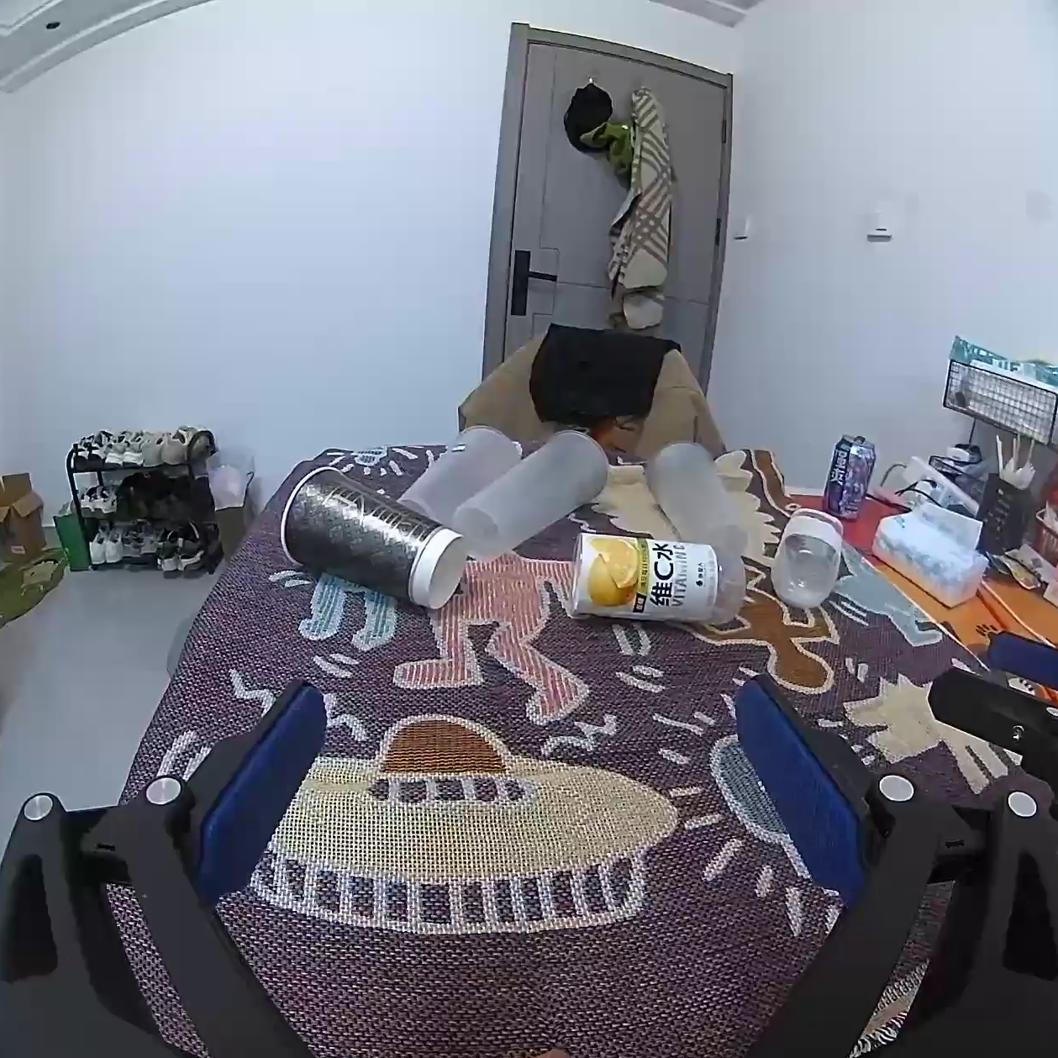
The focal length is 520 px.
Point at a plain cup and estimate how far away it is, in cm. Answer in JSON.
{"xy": [563, 475], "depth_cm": 53.0}
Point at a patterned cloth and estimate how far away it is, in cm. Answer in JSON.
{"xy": [530, 843], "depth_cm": 21.8}
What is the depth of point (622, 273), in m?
1.589
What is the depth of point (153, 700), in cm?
110.1
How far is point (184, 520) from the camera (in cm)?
160.4
